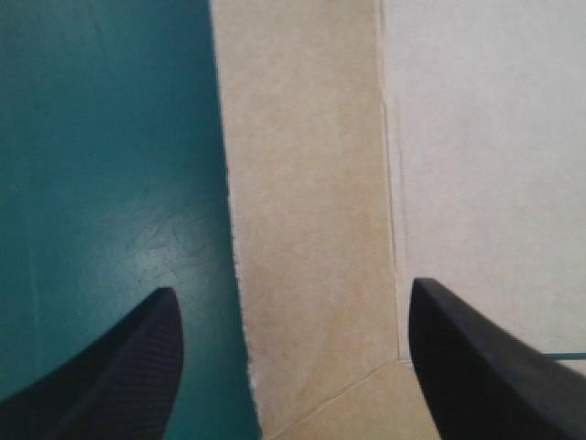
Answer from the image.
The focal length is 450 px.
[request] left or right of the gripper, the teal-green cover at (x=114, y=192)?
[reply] left
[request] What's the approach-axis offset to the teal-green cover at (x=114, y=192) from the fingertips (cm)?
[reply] Looks like 15 centimetres.
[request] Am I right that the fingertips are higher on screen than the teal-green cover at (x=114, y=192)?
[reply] No.
